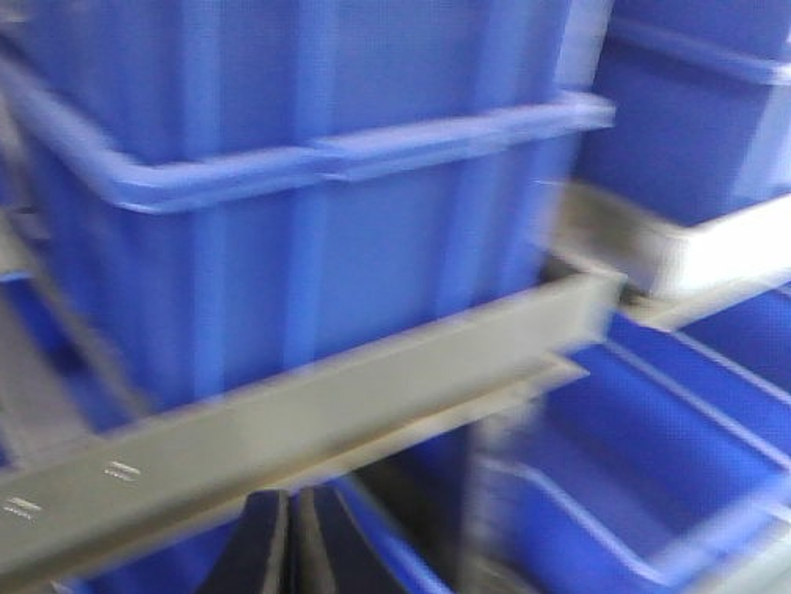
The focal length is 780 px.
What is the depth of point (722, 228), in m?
0.683
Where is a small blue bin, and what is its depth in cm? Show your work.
Pixel: (699, 145)
Edges: (669, 219), (716, 46)
Span in the image = sqrt((716 - 669)**2 + (219 - 46)**2) = 179 px
Real span ~ 14.7 cm
Depth = focal length * real span / span in the image = 780 * 14.7 / 179 = 64.1 cm
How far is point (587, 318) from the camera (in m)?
0.682
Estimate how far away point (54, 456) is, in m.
0.461
